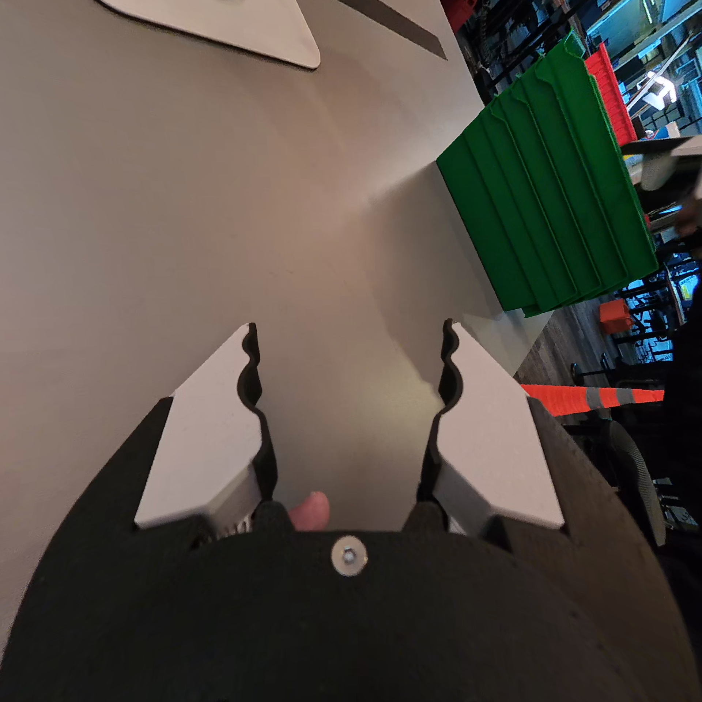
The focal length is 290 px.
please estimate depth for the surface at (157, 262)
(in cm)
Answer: 18.3cm
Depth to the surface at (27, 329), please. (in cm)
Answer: 14.1cm
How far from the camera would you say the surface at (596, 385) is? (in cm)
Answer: 314.4cm
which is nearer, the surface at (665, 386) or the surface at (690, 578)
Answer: The surface at (690, 578)
